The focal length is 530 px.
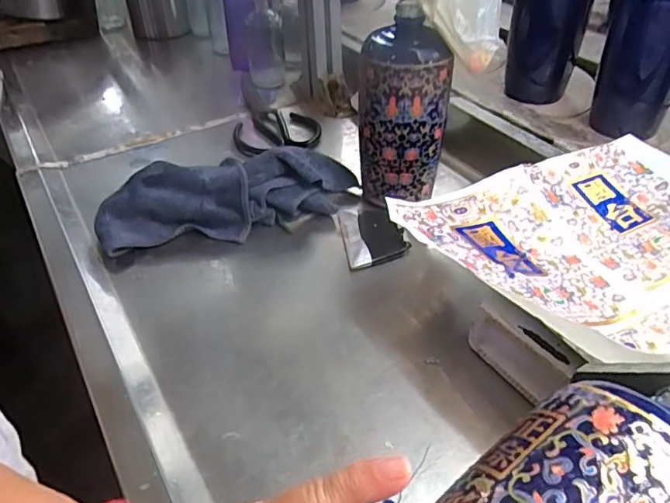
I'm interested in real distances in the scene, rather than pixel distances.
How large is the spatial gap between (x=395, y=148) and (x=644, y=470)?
36.1 cm

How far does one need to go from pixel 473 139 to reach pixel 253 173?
12.76 inches

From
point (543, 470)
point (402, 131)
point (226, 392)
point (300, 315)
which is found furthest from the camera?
point (402, 131)

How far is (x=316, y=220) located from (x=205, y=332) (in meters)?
0.169

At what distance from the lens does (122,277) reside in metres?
0.485

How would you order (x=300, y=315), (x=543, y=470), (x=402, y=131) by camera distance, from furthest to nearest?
(x=402, y=131)
(x=300, y=315)
(x=543, y=470)

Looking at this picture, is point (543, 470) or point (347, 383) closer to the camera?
point (543, 470)

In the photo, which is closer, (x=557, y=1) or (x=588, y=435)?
(x=588, y=435)

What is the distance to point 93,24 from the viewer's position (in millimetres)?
902

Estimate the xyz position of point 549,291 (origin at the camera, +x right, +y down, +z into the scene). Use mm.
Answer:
(148, 28, 368)

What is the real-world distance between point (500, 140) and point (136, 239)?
46.8 centimetres

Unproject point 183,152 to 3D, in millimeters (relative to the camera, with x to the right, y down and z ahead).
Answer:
(-196, -128, 688)

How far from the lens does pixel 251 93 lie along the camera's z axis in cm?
78.0

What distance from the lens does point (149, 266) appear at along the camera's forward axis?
49.8 cm

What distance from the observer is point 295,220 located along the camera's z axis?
1.748 feet

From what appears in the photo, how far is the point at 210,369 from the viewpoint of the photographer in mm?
400

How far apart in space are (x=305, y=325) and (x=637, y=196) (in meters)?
0.317

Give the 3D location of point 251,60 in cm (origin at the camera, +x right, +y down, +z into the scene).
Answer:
(-12.8, -29.4, 82.1)

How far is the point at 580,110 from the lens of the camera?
2.189 feet

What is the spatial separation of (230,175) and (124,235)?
4.53 inches

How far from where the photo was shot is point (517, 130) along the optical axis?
59.4 centimetres

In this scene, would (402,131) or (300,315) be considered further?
(402,131)

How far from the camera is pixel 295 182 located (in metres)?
0.533
